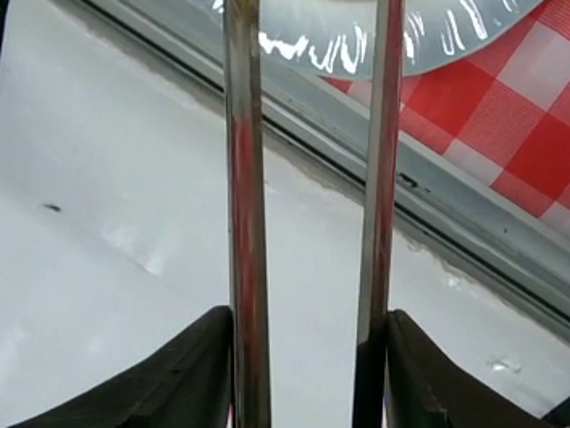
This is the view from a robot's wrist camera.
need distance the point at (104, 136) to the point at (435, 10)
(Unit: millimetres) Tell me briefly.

approx 239 mm

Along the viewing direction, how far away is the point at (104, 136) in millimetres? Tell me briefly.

The point at (104, 136) sits about 418 mm away.

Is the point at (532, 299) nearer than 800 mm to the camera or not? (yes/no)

yes

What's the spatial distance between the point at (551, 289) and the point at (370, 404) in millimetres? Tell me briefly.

roughly 246 mm

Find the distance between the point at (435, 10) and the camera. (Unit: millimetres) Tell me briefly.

263 mm or so.

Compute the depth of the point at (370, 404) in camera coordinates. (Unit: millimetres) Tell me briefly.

133 mm, roughly.

